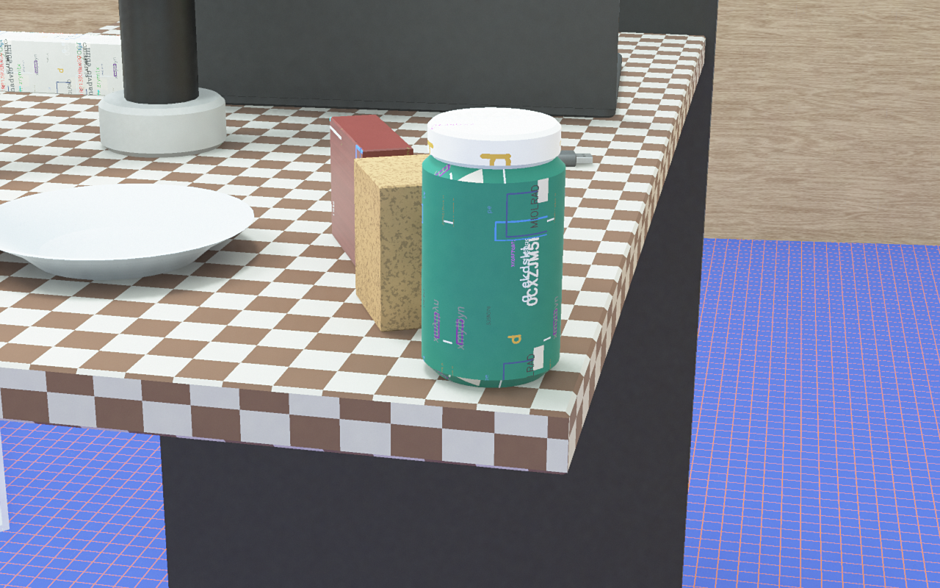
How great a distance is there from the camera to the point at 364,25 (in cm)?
122.0

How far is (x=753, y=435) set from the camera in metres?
2.946

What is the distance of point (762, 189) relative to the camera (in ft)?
13.506

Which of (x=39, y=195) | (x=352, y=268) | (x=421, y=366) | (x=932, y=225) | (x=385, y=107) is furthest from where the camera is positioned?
(x=932, y=225)

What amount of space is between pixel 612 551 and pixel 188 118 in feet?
3.038

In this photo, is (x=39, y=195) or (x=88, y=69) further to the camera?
(x=88, y=69)

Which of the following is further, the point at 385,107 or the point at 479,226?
the point at 385,107

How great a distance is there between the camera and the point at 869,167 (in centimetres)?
407.7

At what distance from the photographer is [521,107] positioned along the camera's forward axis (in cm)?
124.4

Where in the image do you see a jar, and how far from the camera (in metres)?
[492, 246], 0.675 metres

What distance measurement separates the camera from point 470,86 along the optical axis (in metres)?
1.239

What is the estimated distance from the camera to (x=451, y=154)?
67.2cm

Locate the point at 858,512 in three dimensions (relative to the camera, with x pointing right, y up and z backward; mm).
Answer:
(660, -371, -2646)

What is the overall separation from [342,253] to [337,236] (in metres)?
0.020

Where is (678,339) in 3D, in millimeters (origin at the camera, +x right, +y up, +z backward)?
(232, -50, -1734)

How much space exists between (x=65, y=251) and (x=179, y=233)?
0.069 meters

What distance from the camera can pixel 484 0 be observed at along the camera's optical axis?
3.927 ft

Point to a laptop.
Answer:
(413, 54)

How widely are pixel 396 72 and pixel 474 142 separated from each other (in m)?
0.588
